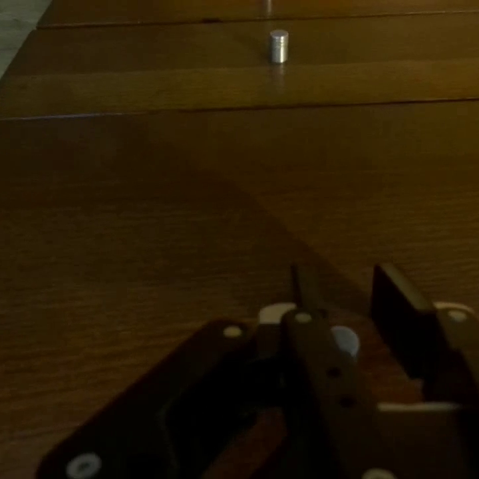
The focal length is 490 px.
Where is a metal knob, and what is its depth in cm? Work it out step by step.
Pixel: (279, 47)
Edge pixels: (279, 29), (279, 64)
Size in pixels = 64 - 29 = 35 px
Real size ≈ 2.1 cm
Depth = focal length · real size / size in pixels = 490 · 2.1 / 35 = 29.4 cm
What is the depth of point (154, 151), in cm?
24.7
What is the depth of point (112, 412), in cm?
9.3
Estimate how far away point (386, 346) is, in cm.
16.5
